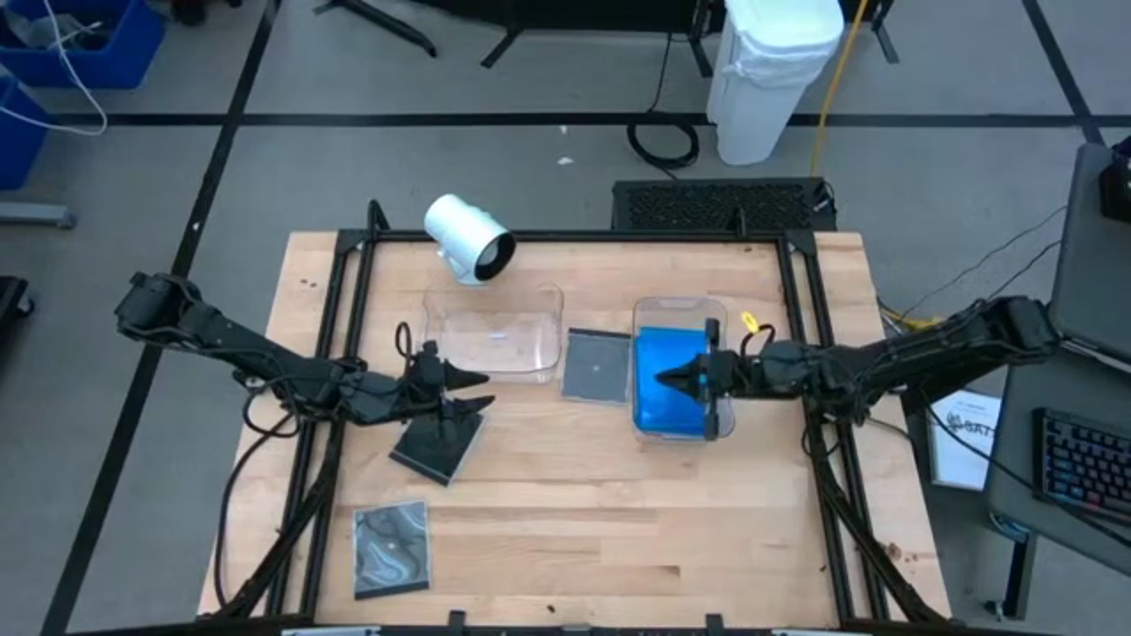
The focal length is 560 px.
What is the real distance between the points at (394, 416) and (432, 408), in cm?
5.3
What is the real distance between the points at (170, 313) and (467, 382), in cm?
41.4
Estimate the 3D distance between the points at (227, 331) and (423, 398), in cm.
26.8
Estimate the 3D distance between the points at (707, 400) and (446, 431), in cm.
38.1
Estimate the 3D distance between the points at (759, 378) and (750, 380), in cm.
1.3
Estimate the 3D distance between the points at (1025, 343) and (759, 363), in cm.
32.6
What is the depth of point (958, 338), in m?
0.720
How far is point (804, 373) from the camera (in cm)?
72.6
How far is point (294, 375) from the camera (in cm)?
77.8
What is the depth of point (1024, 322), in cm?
72.3
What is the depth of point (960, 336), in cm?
72.0
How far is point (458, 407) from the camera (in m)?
0.828
